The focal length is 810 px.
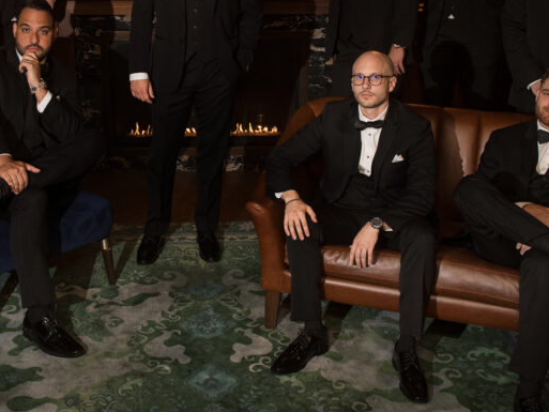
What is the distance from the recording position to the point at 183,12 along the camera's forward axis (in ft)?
13.1

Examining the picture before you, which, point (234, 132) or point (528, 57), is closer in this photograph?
point (528, 57)

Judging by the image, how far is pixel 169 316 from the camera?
365 cm

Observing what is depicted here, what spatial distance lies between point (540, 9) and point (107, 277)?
2499 mm

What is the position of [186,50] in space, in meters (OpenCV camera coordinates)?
(-0.44, -0.78, 4.03)

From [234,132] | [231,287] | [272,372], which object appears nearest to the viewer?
[272,372]

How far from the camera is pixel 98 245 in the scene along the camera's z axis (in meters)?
4.34

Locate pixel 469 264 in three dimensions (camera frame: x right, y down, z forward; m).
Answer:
(0.75, 0.23, 3.27)

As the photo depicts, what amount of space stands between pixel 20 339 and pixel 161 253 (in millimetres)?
1046

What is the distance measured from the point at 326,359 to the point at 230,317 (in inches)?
20.2

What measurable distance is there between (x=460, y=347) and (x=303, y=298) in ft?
2.37

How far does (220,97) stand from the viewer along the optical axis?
13.6 feet

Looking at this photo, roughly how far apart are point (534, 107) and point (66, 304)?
2.46 m

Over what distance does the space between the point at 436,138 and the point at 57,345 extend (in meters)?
1.89

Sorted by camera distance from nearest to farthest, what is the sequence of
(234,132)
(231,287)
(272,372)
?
(272,372) → (231,287) → (234,132)

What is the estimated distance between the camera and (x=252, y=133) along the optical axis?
5765 mm

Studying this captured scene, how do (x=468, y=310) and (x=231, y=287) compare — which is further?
(x=231, y=287)

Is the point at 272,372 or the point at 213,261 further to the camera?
the point at 213,261

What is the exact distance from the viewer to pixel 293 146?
3560 millimetres

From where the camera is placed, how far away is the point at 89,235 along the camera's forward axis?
143 inches

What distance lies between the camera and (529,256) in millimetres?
3122

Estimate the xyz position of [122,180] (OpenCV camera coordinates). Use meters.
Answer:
(-1.04, -0.17, 5.49)

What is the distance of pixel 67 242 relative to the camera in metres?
3.56
